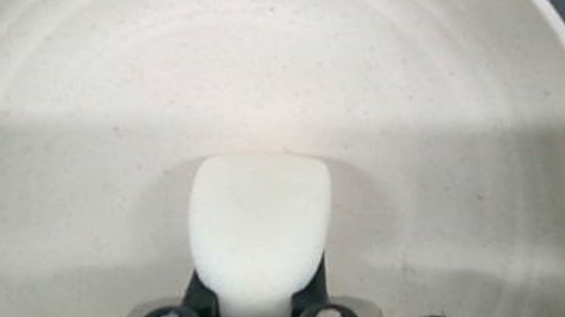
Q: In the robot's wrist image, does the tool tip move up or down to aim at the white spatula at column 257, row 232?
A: up
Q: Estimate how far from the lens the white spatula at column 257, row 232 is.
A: 5.3 inches
